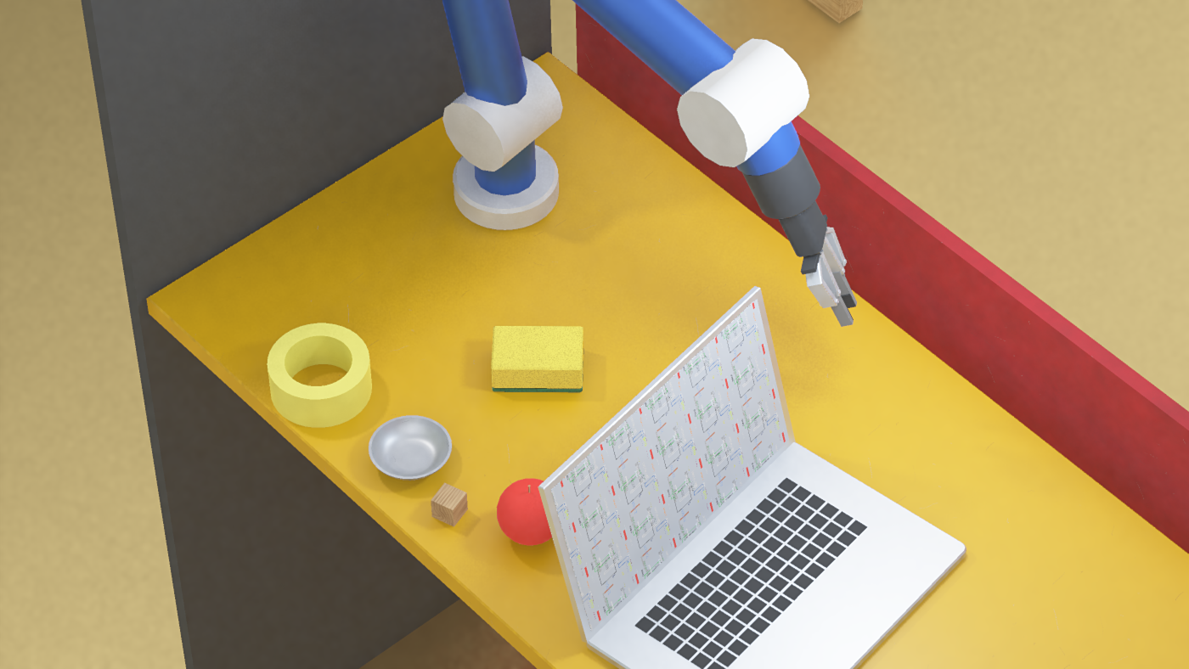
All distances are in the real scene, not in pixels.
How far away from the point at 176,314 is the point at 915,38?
6.446ft

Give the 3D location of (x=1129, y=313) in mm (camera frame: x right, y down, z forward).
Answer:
(790, -31, 5549)

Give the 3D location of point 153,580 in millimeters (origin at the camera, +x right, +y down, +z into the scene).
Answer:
(-615, 343, 5239)

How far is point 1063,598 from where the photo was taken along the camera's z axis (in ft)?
13.176

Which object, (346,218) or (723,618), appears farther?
(346,218)

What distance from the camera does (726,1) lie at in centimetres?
601.4

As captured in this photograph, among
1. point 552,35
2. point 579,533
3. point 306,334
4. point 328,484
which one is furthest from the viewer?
point 552,35

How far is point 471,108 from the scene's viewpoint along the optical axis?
4.273 m

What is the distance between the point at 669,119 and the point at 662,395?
2.296 feet

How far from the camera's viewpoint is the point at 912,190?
572.5 centimetres

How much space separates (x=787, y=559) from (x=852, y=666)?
0.514 ft

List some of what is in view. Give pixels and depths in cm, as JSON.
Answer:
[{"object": "sponge", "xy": [538, 359], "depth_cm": 420.1}]

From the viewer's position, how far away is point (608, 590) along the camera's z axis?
3.972m

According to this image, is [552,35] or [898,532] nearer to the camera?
[898,532]

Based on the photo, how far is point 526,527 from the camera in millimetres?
4030

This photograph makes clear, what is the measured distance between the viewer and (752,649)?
3961 millimetres

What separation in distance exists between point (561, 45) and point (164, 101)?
6.078 ft

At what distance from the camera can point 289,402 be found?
4.175m
